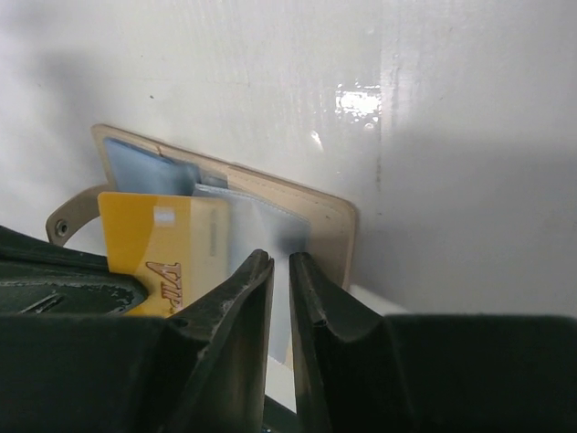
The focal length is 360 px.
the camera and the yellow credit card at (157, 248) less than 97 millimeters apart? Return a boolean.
False

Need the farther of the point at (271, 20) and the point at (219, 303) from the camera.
That would be the point at (271, 20).

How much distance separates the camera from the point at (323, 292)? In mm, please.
Maybe 94 millimeters.

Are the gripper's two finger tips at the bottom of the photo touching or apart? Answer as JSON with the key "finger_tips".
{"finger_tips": "apart"}

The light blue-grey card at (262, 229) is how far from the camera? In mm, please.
About 159 millimeters.

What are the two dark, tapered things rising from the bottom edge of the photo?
They are the fingers of the gripper.

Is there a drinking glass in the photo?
No, there isn't.

